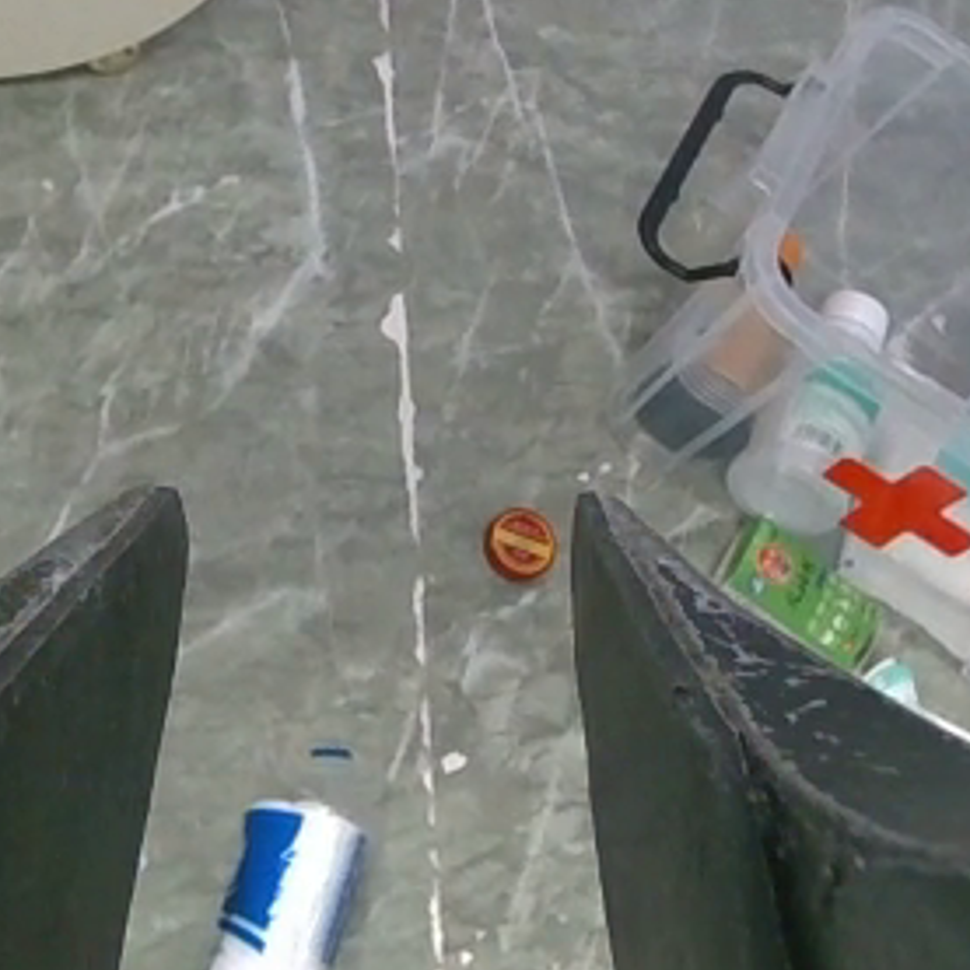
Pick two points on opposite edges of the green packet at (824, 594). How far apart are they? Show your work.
Actual size ≈ 6.1 cm
Edges: (741, 538), (878, 630)
Size in pixels = √((878 - 741)² + (630 - 538)²) = 165 px
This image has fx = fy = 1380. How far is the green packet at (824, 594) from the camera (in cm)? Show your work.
Distance = focal length × actual size / size in pixels = 1380 × 6.1 / 165 = 51.0 cm
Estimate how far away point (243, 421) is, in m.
0.48
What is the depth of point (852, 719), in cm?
9.0
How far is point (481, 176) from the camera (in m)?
0.57
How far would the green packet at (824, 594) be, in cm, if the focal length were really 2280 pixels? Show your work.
Distance = focal length × actual size / size in pixels = 2280 × 6.1 / 165 = 84.3 cm
